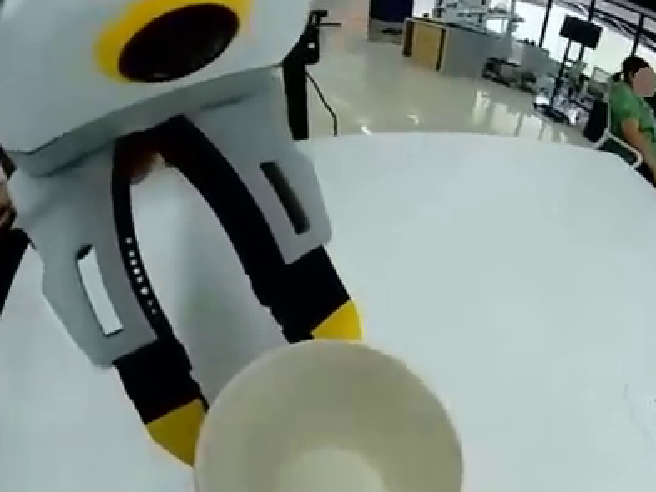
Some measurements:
Estimate depth: the white paper cup at pixel x=329, y=466. A rough figure will do. Answer: 3 inches
4 inches — is the round white worktop at pixel x=578, y=317 closer than that to the camera? True or false? Answer: false
What is the distance between the camera and the surface at x=166, y=249? A rough figure will do. Answer: 12 inches
I'd like the distance from the camera to the surface at x=621, y=240. A rough figure will do. Answer: 14 inches
Please compare the surface at x=464, y=125 and the surface at x=546, y=407 and say which is nearer to the camera. Answer: the surface at x=546, y=407
Tell me how far into the scene the surface at x=590, y=172 sits, measured from the camera. A rough figure will do. Answer: 21 inches
Let me know whether the surface at x=59, y=152 is farther from the camera than 7 inches. True or false? Answer: false
Is the surface at x=586, y=447 at less than 3 inches from the camera? True or false? Answer: false
